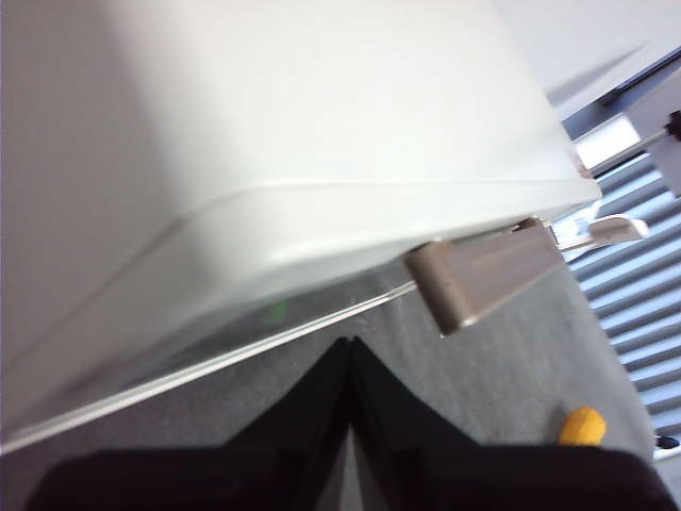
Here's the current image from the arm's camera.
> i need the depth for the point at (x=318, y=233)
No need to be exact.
8cm
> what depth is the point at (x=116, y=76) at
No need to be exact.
8cm
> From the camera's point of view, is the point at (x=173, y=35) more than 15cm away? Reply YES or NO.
NO
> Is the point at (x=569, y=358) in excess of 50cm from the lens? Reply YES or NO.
YES
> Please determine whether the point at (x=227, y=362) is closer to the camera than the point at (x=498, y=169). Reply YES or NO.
NO
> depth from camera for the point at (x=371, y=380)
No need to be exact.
10cm
